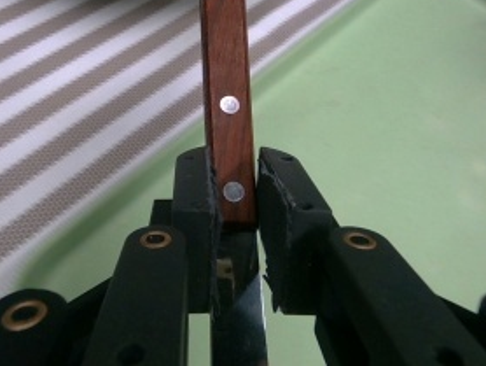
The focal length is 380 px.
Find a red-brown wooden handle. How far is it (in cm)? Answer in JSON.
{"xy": [228, 116], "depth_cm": 10.0}
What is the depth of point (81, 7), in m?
0.229
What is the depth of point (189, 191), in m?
0.082
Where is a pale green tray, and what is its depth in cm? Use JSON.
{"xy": [413, 100], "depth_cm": 22.9}
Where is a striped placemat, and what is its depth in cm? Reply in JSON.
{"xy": [16, 69], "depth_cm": 20.2}
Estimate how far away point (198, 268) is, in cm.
7.6
